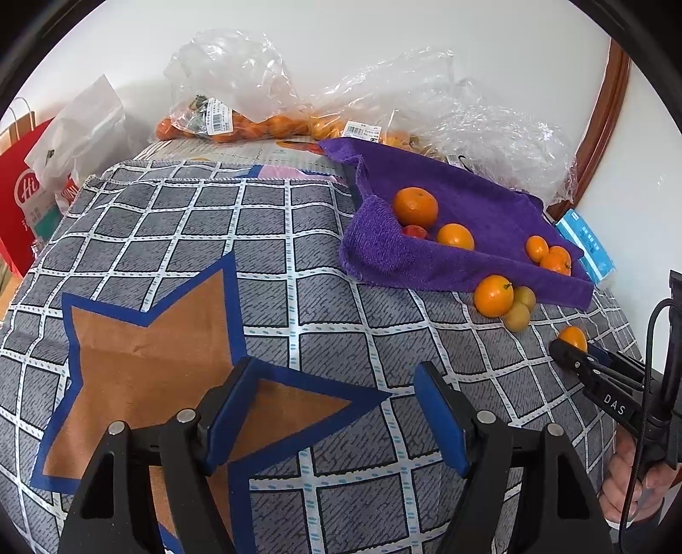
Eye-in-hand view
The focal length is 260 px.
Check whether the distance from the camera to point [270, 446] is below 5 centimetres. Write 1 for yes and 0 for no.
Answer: 0
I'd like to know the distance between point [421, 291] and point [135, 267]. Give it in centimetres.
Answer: roughly 19.6 centimetres
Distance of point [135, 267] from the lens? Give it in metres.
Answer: roughly 0.134 metres
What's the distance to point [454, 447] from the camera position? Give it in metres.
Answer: roughly 0.066 metres
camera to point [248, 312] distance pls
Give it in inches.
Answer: roughly 5.2 inches
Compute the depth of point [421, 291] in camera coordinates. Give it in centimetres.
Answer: roughly 17.6 centimetres
